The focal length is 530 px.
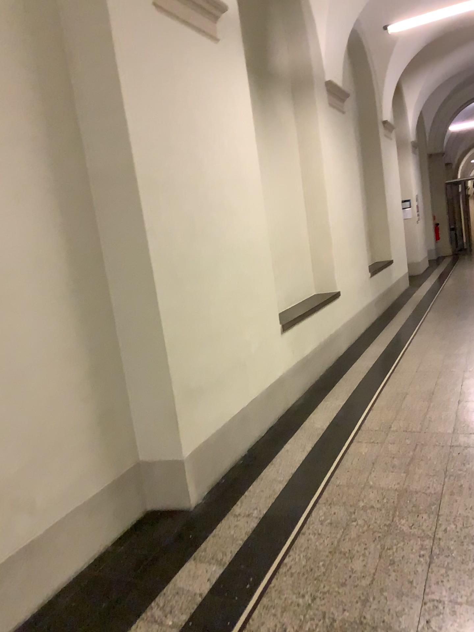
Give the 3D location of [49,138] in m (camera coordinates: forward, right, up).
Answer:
(2.51, -0.89, 0.81)

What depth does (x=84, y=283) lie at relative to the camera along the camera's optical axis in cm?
268

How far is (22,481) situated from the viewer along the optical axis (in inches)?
88.4

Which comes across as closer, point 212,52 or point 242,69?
point 212,52

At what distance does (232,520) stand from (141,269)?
1.39 m

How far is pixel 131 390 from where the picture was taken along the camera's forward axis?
9.61ft

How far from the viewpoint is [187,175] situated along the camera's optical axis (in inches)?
124

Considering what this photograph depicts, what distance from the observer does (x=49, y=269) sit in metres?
2.46

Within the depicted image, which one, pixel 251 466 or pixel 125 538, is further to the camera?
pixel 251 466

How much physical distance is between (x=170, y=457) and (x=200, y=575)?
0.75 metres

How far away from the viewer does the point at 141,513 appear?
2930mm

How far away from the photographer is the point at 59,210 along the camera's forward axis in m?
2.55

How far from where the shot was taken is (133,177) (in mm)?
2727

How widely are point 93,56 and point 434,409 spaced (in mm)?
3149

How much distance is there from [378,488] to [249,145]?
8.58 feet

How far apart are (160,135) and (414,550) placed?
2.42 m

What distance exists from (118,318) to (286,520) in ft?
4.49

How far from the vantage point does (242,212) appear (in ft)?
12.6

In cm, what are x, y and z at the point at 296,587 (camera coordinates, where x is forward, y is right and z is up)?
(214, 25, -113)

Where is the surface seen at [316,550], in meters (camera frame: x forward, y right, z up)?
(2.36, 0.36, -1.08)

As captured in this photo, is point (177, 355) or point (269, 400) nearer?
point (177, 355)

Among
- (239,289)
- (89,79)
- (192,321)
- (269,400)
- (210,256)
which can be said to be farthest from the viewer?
(269,400)

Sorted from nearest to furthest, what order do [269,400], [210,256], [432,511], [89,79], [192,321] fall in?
[432,511]
[89,79]
[192,321]
[210,256]
[269,400]
